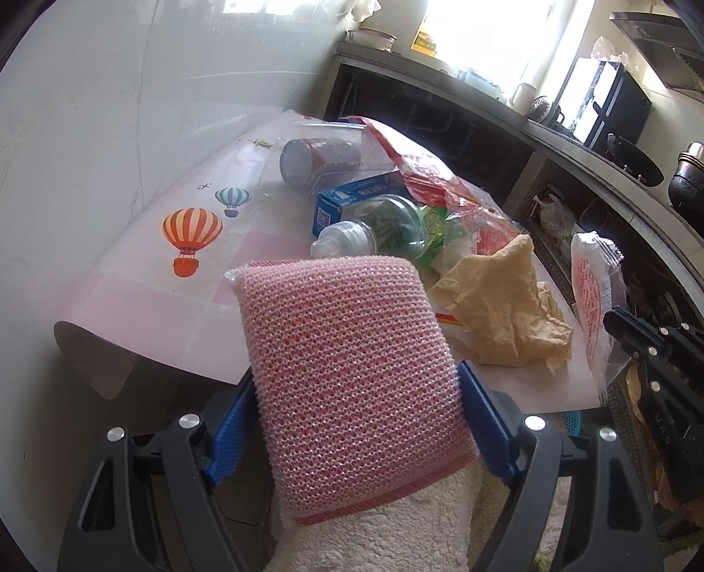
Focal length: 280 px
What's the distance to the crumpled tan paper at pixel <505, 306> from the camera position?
0.218m
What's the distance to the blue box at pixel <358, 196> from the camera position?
0.257m
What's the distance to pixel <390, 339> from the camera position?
0.102m
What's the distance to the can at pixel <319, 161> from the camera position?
0.290m
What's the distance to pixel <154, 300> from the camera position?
0.164m
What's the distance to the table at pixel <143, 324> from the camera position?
0.148m
